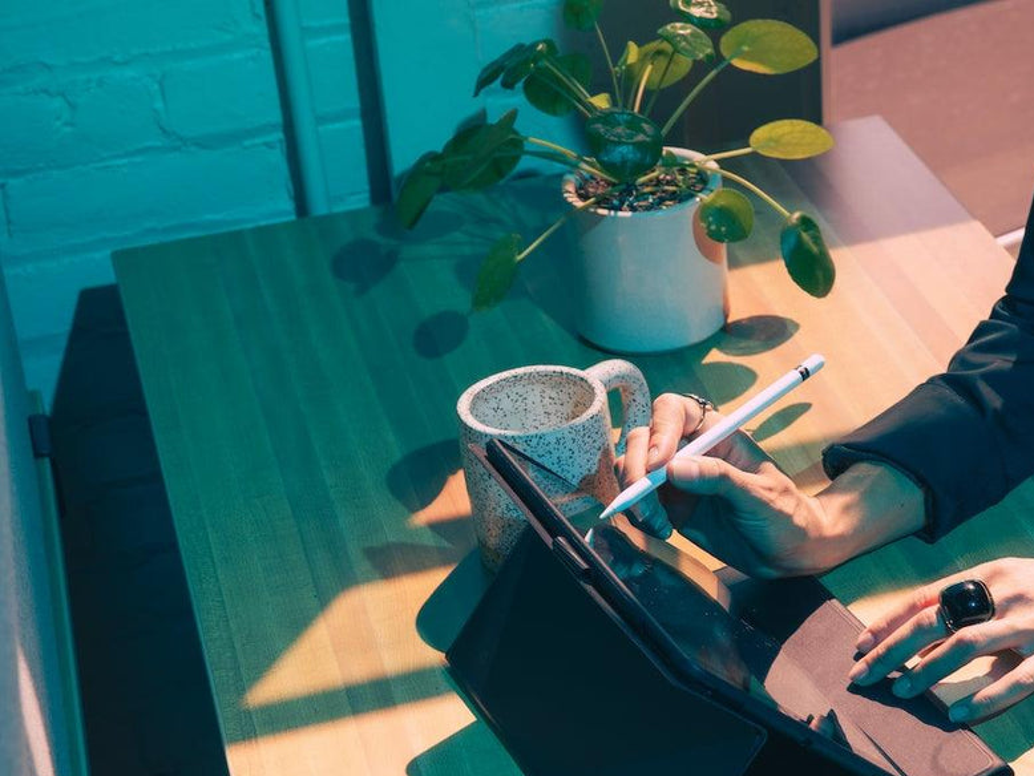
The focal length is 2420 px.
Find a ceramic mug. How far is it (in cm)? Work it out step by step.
Pixel: (546, 439)
Opposite edges: (472, 512), (629, 363)
Apparent span = sqrt((629 - 472)**2 + (512 - 363)**2) = 216 px
Actual span ~ 10.7 cm
Distance = focal length * actual span / apparent span = 2420 * 10.7 / 216 = 119.9 cm
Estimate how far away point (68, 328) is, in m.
1.628
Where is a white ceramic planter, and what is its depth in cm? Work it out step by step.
Pixel: (647, 275)
Opposite edges: (638, 351), (671, 149)
Apparent span = sqrt((671 - 638)**2 + (351 - 149)**2) = 205 px
Actual span ~ 11.6 cm
Distance = focal length * actual span / apparent span = 2420 * 11.6 / 205 = 136.9 cm
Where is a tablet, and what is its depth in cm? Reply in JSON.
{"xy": [699, 626], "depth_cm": 112.0}
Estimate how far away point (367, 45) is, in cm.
158.7
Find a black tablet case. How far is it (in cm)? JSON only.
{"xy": [685, 743], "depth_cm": 106.6}
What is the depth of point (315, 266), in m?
1.500
